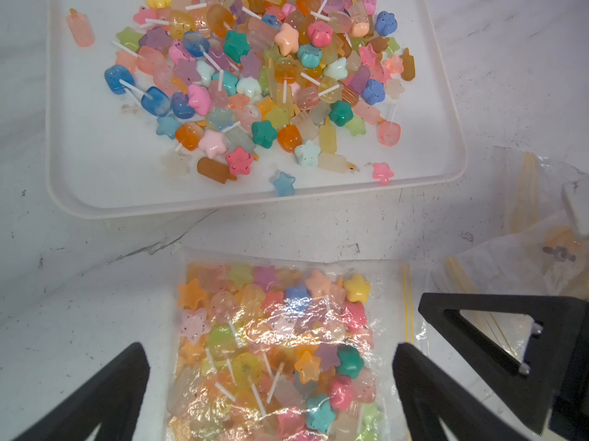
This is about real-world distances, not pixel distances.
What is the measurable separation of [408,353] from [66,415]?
10.3cm

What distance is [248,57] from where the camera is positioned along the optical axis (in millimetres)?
211

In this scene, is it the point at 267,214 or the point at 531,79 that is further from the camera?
the point at 531,79

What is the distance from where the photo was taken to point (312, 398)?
19.3 centimetres

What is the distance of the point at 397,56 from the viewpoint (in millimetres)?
282

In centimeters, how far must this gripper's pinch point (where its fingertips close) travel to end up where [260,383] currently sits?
11.2

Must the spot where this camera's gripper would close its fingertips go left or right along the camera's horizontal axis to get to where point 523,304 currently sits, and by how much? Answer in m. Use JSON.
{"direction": "right", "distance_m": 0.138}

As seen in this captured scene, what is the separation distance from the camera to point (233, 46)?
202 millimetres

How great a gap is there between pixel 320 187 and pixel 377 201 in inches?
2.40

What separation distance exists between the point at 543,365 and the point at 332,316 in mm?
121

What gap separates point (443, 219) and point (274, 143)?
188mm

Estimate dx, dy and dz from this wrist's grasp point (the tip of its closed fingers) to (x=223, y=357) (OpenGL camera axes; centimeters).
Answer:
(-4.6, -4.7, -8.7)

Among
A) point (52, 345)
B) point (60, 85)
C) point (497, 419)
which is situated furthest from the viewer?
point (60, 85)

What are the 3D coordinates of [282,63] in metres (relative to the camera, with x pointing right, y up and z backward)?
(-0.011, 0.131, -0.219)

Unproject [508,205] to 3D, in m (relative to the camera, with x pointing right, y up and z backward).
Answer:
(0.234, 0.016, -0.294)

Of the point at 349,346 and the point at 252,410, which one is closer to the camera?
the point at 252,410

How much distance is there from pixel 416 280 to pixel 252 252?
160 millimetres

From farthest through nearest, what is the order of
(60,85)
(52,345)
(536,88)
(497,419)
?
(536,88)
(60,85)
(52,345)
(497,419)

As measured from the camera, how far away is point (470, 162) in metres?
0.293

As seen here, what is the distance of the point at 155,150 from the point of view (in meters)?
0.199

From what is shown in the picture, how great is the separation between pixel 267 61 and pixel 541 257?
0.313 meters

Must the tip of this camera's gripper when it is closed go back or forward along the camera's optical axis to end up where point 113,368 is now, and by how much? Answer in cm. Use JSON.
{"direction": "back", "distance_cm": 2.0}

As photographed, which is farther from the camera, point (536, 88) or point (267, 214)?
point (536, 88)

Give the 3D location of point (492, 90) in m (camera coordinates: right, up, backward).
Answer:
(0.241, 0.149, -0.323)

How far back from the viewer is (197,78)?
0.204 m

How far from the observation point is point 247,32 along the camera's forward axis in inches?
8.36

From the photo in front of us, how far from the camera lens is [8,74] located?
0.181 m
